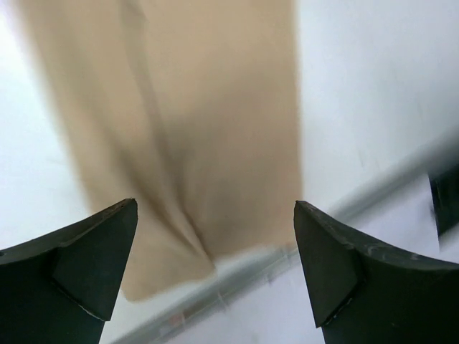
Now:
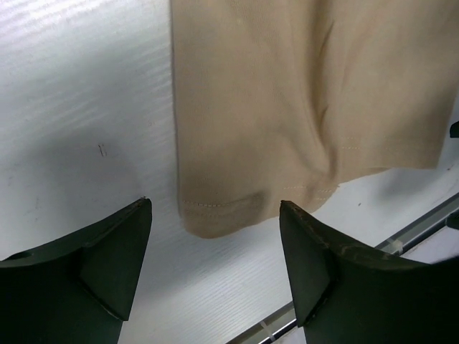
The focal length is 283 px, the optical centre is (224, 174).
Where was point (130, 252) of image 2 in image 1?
on the gripper
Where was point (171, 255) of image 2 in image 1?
hidden
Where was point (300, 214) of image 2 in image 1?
on the gripper
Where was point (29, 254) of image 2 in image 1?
on the gripper
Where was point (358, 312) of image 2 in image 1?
on the gripper
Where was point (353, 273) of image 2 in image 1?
on the gripper
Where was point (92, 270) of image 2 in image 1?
on the gripper
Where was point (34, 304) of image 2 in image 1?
on the gripper
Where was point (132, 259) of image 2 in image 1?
on the gripper
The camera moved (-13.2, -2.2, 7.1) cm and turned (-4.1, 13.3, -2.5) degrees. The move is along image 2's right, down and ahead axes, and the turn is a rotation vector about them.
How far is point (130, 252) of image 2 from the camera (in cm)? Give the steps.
Same point in image 1: it moves with the camera, so can't triangulate
Estimated depth ≈ 11.7 cm
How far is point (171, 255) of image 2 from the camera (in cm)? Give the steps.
Same point in image 1: hidden, so can't triangulate
Estimated depth ≈ 17.8 cm
